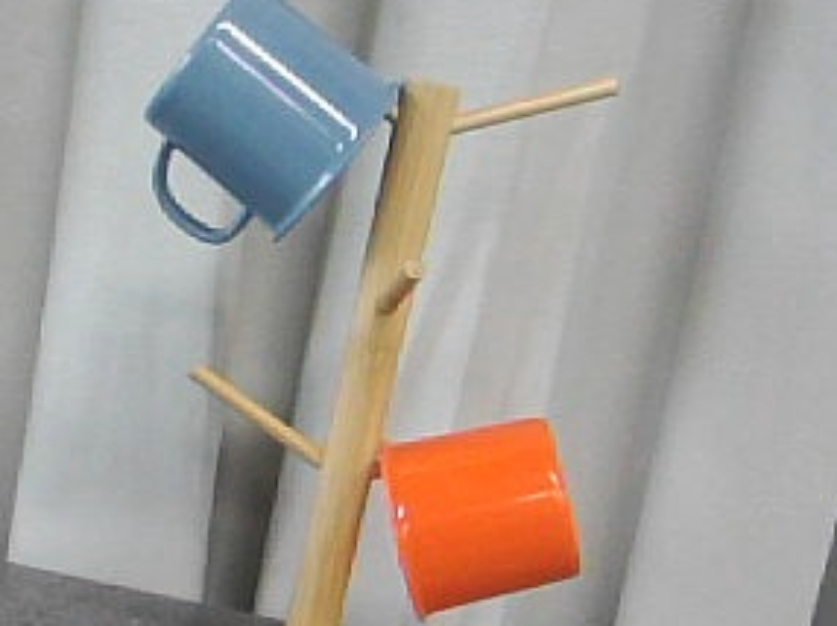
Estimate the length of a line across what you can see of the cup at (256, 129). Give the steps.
Real size: about 6.6 cm
Edge pixels: (178, 68), (327, 186)
Size in the image = sqrt((327 - 178)^2 + (186 - 68)^2) = 190 px
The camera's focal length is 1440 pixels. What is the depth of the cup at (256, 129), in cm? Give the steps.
Depth = focal length * real size / size in the image = 1440 * 6.6 / 190 = 50.0 cm
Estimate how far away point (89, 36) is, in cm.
68.3
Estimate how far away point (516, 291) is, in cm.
68.6
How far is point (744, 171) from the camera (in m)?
0.664
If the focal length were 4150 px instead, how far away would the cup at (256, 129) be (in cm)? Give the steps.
Depth = focal length * real size / size in the image = 4150 * 6.6 / 190 = 144.2 cm
